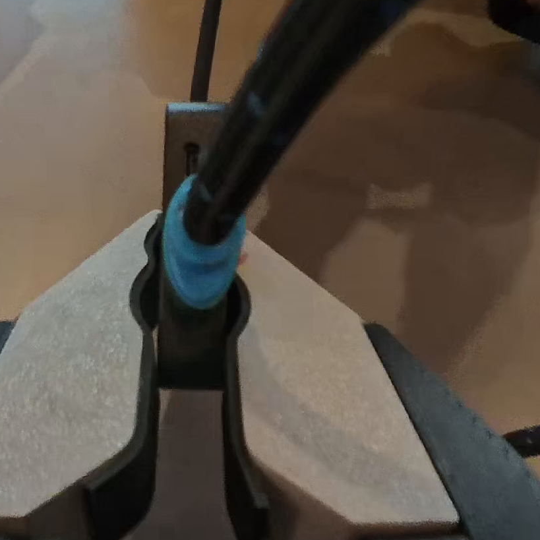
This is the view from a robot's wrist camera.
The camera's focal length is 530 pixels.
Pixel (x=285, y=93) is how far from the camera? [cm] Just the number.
5.3
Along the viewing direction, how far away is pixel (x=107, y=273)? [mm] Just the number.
104
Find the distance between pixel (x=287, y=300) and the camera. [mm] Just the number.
103
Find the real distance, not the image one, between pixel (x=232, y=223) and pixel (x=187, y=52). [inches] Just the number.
8.3
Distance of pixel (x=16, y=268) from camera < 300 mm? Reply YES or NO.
YES
